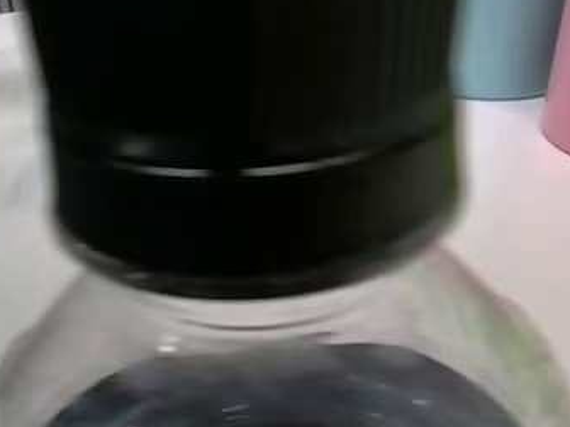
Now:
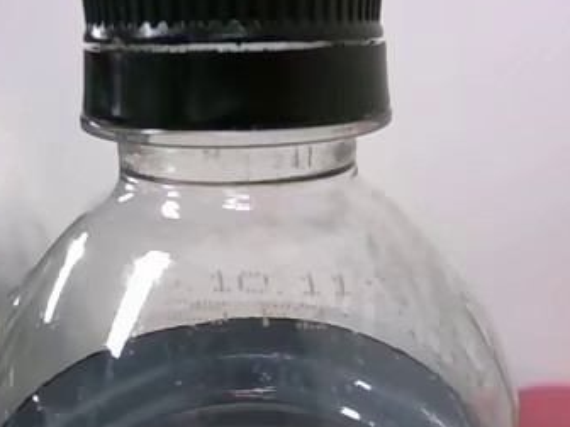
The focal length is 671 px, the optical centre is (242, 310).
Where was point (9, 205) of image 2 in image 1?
out of view
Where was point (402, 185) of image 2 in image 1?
out of view
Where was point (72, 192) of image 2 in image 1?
out of view
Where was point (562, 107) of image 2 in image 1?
out of view
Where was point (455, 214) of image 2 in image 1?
out of view
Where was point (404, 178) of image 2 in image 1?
out of view
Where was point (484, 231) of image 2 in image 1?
out of view
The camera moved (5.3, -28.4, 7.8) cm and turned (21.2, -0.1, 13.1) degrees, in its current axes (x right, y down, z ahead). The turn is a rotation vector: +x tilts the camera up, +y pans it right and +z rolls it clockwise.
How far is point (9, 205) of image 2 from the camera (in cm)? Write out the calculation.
Same point in image 1: out of view, so can't triangulate
Estimated depth ≈ 139.5 cm
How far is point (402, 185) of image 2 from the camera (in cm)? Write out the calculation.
Same point in image 1: out of view, so can't triangulate
Estimated depth ≈ 51.9 cm
